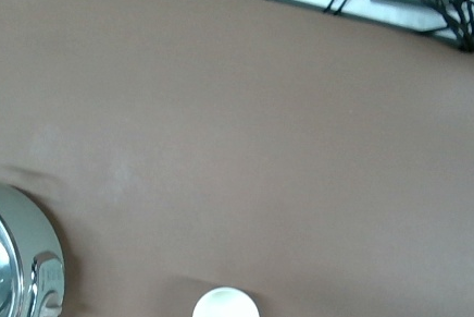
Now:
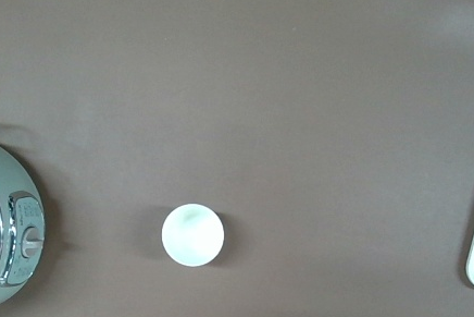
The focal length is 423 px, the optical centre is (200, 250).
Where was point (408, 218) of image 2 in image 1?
out of view
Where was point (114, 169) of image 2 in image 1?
[145, 232]
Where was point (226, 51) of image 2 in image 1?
[277, 125]
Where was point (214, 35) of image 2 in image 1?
[267, 107]
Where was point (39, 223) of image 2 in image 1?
[60, 286]
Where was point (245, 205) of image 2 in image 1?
[279, 286]
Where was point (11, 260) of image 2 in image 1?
out of view
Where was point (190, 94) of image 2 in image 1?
[235, 164]
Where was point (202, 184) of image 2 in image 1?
[236, 259]
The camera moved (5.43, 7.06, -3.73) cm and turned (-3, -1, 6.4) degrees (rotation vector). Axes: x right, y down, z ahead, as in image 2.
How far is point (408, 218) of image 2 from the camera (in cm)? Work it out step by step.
Match in image 1: out of view, so can't triangulate
Estimated depth ≈ 58.6 cm
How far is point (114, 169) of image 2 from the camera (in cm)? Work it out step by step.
Match in image 1: (145, 232)
Lens distortion: small
Without the rotation = (145, 232) rotated by (3, 1, -6.4) degrees = (149, 216)
Shift in y = 216 − 169 = 47 px
Pixels from centre = 216 − 250 = -34 px
Depth = (focal length × move down − pixels from centre × move ahead) / shift = (423 × 7.06 − (-34) × (-3.73)) / 47 = (2986.38 − 126.82) / 47 = 2859.56 / 47 = 60.8 cm
